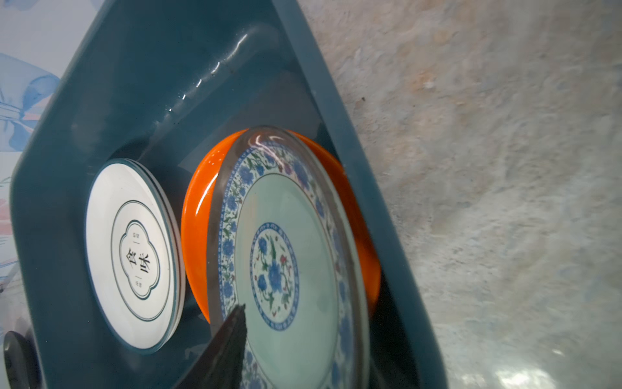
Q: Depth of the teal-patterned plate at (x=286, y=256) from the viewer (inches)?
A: Approx. 4.5 inches.
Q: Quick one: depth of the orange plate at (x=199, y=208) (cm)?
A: Approx. 17.0 centimeters.
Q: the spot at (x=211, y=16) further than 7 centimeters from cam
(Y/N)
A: Y.
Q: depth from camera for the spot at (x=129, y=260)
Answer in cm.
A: Approx. 23.5 centimeters.
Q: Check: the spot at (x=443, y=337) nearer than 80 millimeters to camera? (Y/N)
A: N.
